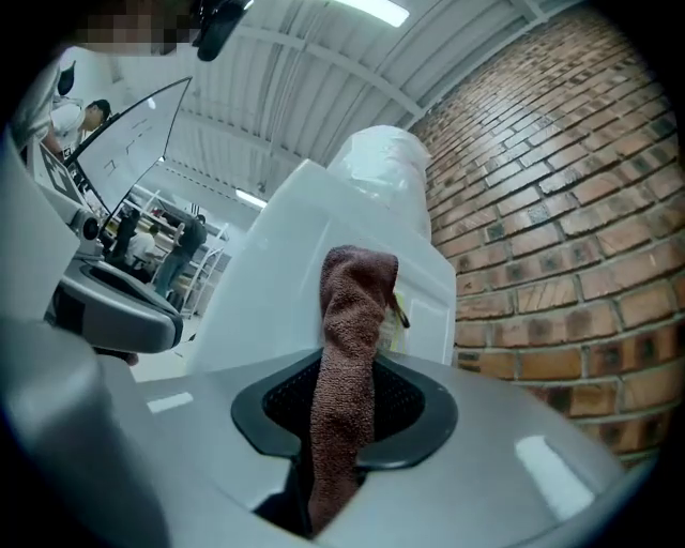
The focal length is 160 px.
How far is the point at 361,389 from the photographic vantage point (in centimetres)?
7.6

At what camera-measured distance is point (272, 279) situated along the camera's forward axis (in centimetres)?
10.0

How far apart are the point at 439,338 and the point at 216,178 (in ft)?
15.021

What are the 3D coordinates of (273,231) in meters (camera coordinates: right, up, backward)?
(-0.051, 0.027, -0.108)

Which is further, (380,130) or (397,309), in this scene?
(380,130)

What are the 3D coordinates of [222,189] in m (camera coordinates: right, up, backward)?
(-2.851, 1.849, -2.998)

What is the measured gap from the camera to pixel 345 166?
0.294 meters

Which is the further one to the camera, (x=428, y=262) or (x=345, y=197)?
(x=428, y=262)

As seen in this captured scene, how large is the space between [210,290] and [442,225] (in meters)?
4.376

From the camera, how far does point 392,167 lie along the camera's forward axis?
0.271m

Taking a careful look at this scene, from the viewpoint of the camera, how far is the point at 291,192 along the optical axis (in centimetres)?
12.3

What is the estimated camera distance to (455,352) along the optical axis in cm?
28.8

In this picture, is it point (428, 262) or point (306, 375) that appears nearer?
point (306, 375)

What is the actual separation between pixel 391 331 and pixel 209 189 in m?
5.005

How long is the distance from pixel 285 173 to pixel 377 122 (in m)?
1.745

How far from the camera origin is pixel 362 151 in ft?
1.001

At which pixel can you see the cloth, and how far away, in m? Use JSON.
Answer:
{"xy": [348, 344], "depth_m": 0.087}

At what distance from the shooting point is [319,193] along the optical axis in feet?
0.448
